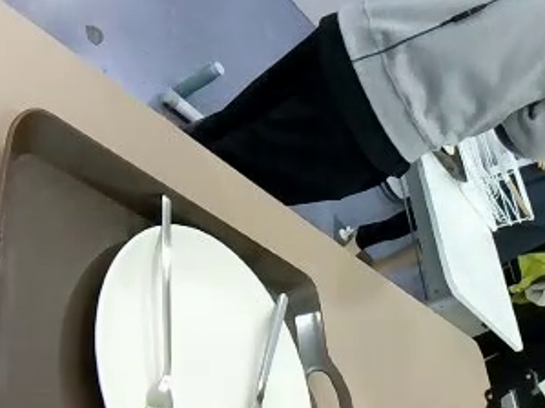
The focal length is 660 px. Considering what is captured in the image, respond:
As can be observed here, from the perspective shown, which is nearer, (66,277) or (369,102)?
(66,277)

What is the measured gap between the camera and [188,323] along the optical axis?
0.51 meters

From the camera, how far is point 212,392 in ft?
1.65

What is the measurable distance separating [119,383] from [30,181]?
15.2cm

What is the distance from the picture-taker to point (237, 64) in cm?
273.5

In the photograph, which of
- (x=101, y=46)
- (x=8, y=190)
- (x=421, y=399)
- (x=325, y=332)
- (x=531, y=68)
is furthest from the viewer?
(x=101, y=46)

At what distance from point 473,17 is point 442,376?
608 millimetres

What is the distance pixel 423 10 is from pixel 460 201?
2.194 ft

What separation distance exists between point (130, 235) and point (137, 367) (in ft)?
0.37

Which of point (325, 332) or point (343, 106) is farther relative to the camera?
point (343, 106)

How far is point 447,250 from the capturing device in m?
1.39

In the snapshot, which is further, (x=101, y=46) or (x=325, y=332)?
(x=101, y=46)

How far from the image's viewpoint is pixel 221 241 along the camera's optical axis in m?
0.59

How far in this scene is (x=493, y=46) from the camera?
1.06 m

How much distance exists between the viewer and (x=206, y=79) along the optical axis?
217.0 centimetres

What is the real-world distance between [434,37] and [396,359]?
0.57 meters

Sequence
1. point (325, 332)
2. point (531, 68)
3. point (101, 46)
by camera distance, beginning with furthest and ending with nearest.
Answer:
point (101, 46) → point (531, 68) → point (325, 332)

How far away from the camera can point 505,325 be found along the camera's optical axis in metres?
1.61

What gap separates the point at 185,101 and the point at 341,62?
1.09 m

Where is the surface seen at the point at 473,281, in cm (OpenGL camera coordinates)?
(46.0, -17.7, -146.7)

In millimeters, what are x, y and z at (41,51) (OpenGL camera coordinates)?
(-188, 122, -504)

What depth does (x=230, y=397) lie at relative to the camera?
1.704 feet

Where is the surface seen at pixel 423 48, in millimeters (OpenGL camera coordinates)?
(260, 275, -1116)
